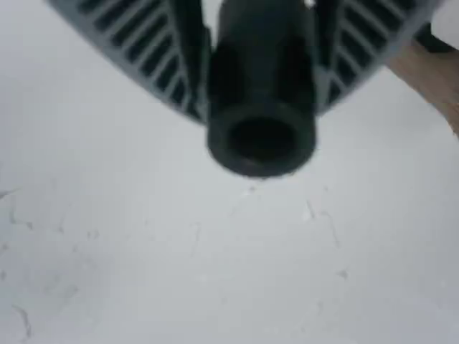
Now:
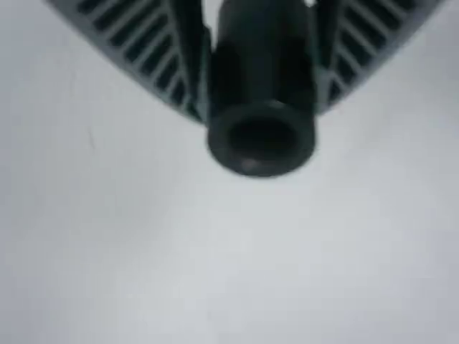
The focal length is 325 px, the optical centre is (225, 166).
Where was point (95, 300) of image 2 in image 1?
[80, 200]
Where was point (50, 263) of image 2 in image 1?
[26, 167]
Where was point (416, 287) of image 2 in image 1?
[446, 171]
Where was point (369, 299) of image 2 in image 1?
[383, 188]
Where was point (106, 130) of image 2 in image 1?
[34, 10]
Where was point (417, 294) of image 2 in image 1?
[448, 180]
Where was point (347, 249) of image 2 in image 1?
[355, 132]
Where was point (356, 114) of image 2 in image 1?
out of view
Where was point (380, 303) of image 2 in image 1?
[397, 191]
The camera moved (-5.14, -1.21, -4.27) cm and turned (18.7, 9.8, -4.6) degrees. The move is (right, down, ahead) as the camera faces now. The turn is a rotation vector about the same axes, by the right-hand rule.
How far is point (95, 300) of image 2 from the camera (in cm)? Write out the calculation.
In image 1: (80, 200)
Lens distortion: small
Without the rotation = (80, 200) rotated by (-18.7, -9.8, 4.6) degrees = (-19, 308)
Disparity in x = -19 - 95 = -114 px
Pixels from centre = -19 - 225 = -244 px
Depth = (focal length * move right - pixels from centre * move ahead) / disparity = (325 * (-5.14) - (-244) * (-4.27)) / (-114) = (-1670.5 - 1041.88) / (-114) = -2712.38 / (-114) = 23.8 cm
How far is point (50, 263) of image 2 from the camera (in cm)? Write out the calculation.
In image 1: (26, 167)
Lens distortion: small
Without the rotation = (26, 167) rotated by (-18.7, -9.8, 4.6) degrees = (-78, 263)
Disparity in x = -78 - 50 = -128 px
Pixels from centre = -78 - 225 = -303 px
Depth = (focal length * move right - pixels from centre * move ahead) / disparity = (325 * (-5.14) - (-303) * (-4.27)) / (-128) = (-1670.5 - 1293.81) / (-128) = -2964.31 / (-128) = 23.2 cm
